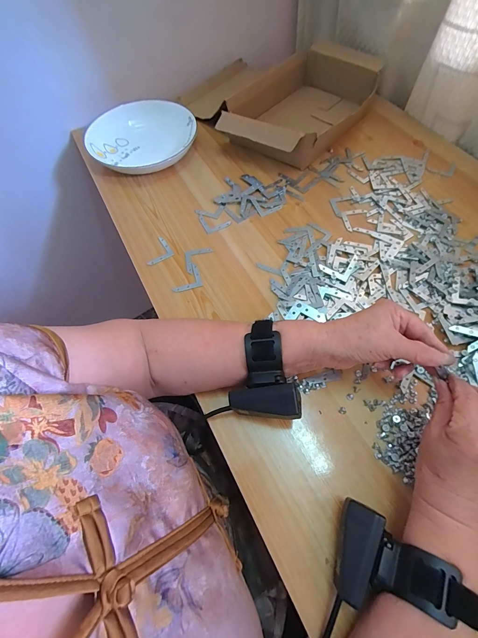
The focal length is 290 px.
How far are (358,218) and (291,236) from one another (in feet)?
0.37

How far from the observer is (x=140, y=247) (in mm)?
442

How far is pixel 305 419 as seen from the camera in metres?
0.32

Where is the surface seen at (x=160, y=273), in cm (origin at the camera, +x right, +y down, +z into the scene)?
(-11.4, -6.5, 42.5)

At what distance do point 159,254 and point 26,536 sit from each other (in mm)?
363

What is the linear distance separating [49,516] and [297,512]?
8.88 inches

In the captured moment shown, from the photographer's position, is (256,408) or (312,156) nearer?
(256,408)

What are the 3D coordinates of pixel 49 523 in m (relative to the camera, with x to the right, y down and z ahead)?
(-0.091, 0.098, 0.141)

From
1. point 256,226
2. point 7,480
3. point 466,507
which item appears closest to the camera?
point 7,480

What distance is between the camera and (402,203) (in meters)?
0.47

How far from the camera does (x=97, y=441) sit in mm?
182

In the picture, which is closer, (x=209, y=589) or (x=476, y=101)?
(x=209, y=589)

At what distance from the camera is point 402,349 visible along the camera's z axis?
262mm

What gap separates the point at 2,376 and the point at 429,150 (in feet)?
2.32

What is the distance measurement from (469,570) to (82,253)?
0.93 metres

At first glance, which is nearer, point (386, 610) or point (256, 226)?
point (386, 610)

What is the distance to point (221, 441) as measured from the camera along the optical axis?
319 millimetres

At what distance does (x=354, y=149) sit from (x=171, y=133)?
13.91 inches

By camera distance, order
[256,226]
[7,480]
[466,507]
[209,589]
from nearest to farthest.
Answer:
[7,480]
[209,589]
[466,507]
[256,226]

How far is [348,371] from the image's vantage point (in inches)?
13.55

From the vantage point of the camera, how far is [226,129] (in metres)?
0.50

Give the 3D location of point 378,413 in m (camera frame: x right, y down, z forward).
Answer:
(0.152, 0.103, 0.321)

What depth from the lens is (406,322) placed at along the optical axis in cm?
27.8
